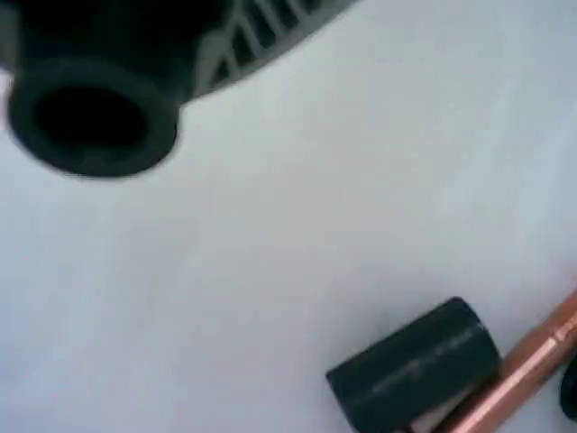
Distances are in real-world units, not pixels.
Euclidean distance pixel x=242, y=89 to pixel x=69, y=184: 0.103 meters.
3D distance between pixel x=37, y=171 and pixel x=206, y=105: 0.094 meters.
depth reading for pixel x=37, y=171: 0.215 meters.
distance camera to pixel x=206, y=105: 0.221 meters.
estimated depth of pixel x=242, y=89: 0.222 meters.
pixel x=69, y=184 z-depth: 0.214 meters.
